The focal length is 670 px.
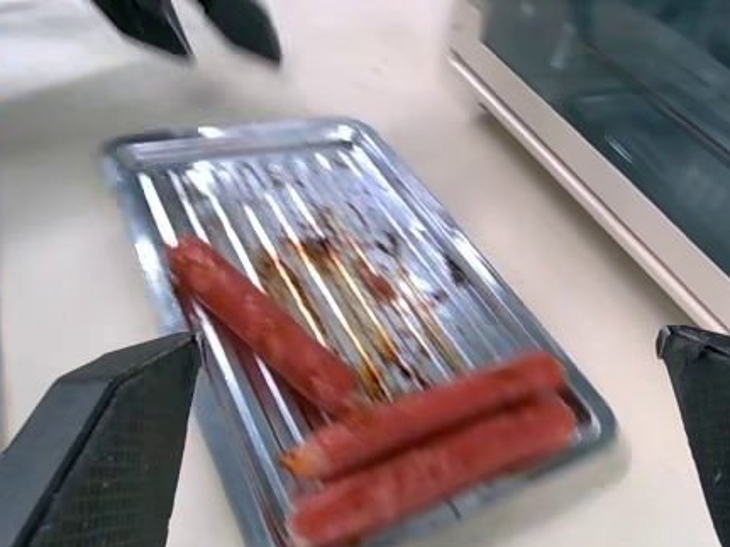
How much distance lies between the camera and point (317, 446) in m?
0.22

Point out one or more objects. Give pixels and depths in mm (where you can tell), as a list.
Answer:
- oven (718, 93)
- tray (349, 325): 296 mm

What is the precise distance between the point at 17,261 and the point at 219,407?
4.89 inches

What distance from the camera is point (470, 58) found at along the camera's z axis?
15.63 inches

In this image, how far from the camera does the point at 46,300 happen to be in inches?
11.35

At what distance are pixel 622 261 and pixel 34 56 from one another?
37.9 cm

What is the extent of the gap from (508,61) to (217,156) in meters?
0.17

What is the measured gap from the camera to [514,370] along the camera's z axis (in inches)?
10.20

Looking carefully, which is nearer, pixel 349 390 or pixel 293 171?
pixel 349 390

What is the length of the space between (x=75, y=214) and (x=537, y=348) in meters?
0.23

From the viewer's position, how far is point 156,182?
34.4 cm

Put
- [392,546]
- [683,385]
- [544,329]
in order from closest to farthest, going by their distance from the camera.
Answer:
1. [683,385]
2. [392,546]
3. [544,329]

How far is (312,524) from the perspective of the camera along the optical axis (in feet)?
0.69

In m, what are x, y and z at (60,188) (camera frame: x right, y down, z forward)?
(-0.151, -0.042, 0.343)

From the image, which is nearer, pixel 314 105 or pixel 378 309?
pixel 378 309

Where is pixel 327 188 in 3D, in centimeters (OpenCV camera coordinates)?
(-1.9, -4.5, 36.5)

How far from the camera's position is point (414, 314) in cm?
31.0

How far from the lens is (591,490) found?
0.25m
